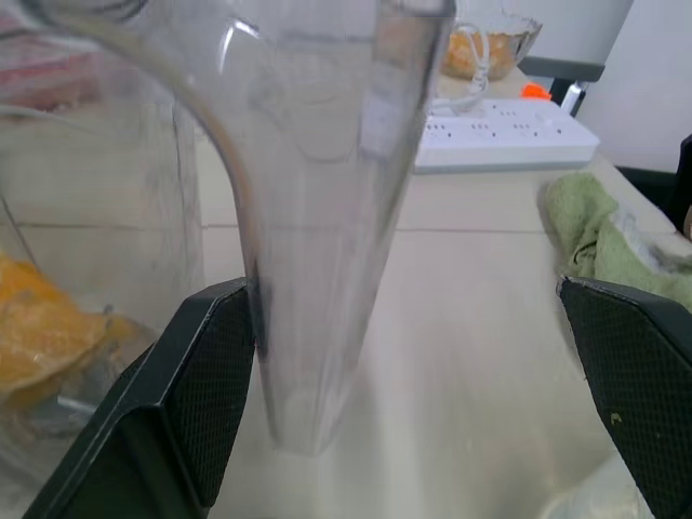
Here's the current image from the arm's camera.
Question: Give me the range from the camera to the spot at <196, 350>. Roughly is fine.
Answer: 6 cm

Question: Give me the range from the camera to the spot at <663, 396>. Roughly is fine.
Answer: 6 cm

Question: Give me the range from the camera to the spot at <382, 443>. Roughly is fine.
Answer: 18 cm

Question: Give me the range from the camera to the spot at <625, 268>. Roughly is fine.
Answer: 25 cm

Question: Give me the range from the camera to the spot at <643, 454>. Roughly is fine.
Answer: 7 cm

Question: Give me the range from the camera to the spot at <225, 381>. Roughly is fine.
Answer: 7 cm

